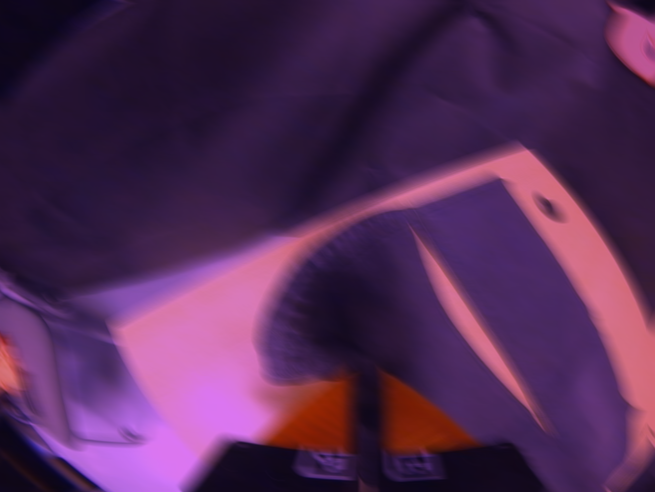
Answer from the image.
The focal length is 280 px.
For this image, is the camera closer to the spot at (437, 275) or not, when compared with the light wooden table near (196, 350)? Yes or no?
No
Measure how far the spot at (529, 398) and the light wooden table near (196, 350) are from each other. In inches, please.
13.6
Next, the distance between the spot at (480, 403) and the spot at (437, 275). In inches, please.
6.3
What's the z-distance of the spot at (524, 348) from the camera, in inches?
9.1
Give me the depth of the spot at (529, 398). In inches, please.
7.8
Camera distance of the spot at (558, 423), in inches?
6.7
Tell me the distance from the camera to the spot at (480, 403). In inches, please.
7.7
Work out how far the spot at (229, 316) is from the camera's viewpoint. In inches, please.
8.7
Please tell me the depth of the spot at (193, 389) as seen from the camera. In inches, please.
7.4
